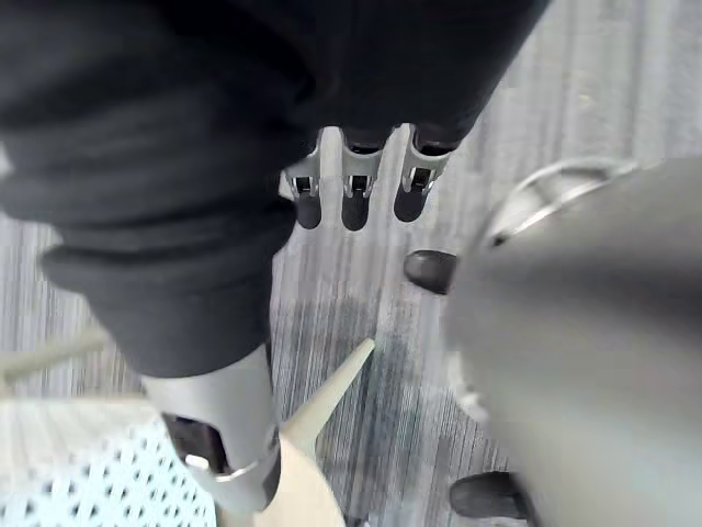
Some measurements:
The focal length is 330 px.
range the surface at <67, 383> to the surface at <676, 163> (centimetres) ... 107
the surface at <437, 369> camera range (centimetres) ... 58
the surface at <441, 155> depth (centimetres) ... 12
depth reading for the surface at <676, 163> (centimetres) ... 11
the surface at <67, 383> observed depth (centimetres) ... 79
